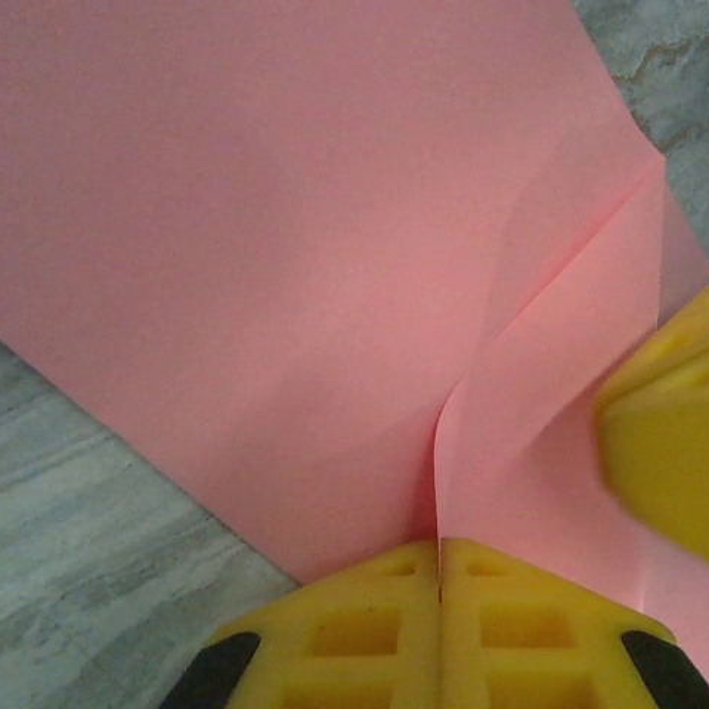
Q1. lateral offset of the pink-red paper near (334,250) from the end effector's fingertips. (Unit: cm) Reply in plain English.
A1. Close to 1.5 centimeters to the left.

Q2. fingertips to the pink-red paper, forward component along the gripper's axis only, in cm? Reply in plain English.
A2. Looks like 1.2 centimeters.

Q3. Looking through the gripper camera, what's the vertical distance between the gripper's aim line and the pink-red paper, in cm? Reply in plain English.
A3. The pink-red paper is 5.0 centimeters up.

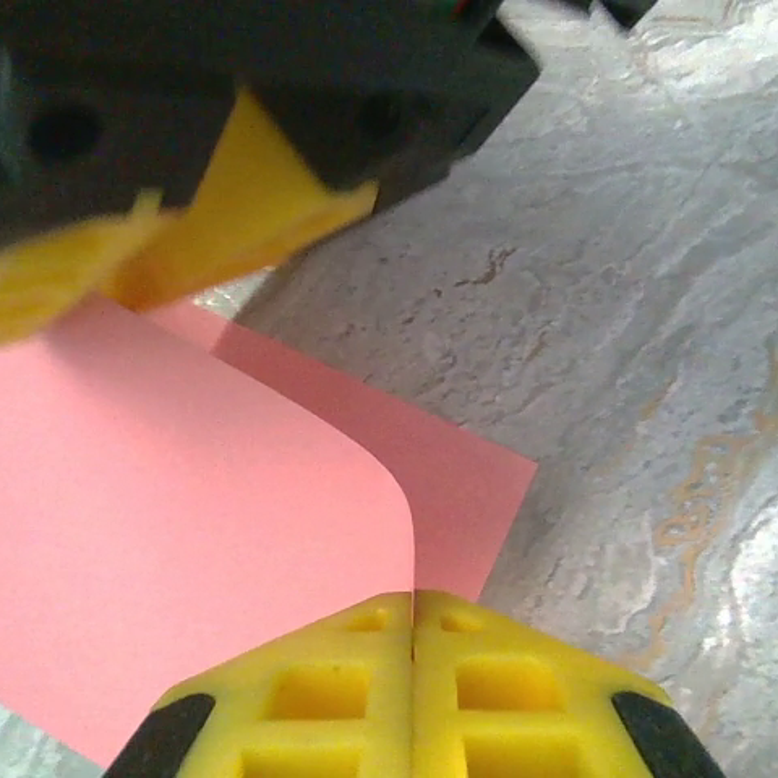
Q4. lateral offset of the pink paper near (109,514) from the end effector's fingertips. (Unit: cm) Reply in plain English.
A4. Close to 6.1 centimeters to the left.

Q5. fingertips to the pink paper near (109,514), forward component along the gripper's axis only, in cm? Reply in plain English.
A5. Looks like 3.7 centimeters.

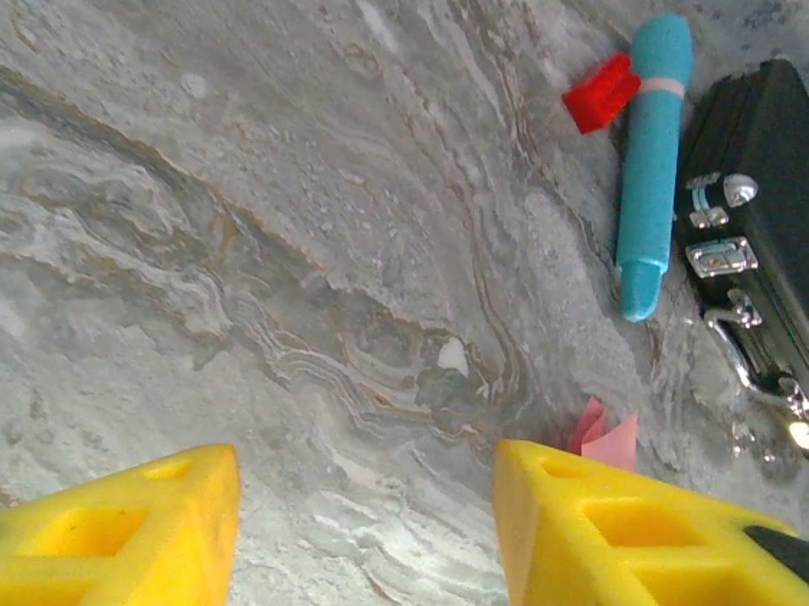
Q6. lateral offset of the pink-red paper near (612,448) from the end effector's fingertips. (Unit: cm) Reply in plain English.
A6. Close to 14.8 centimeters to the right.

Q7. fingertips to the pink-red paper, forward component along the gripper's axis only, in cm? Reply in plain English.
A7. Looks like 18.3 centimeters.

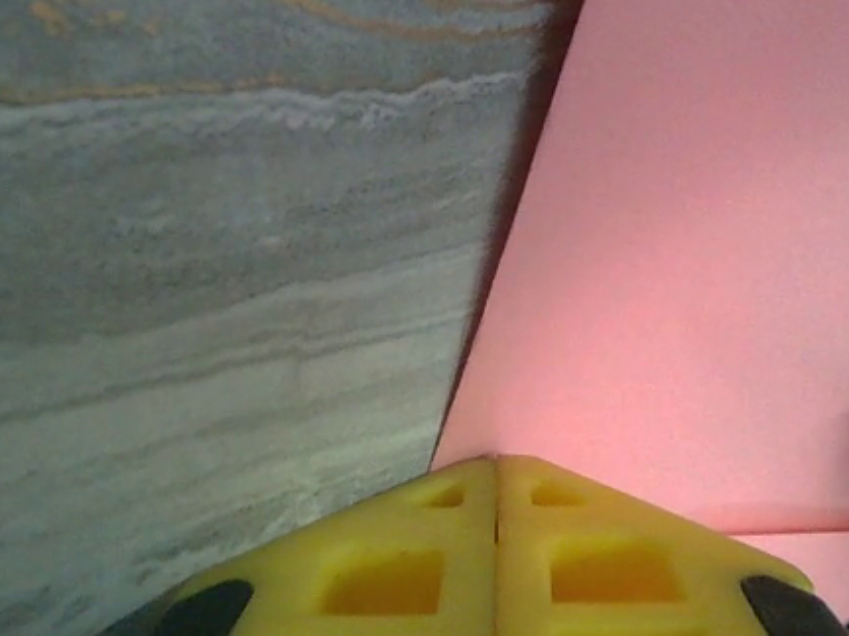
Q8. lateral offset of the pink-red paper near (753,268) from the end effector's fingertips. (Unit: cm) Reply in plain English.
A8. Close to 3.6 centimeters to the right.

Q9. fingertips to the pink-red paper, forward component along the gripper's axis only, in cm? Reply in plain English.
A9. Looks like 2.4 centimeters.

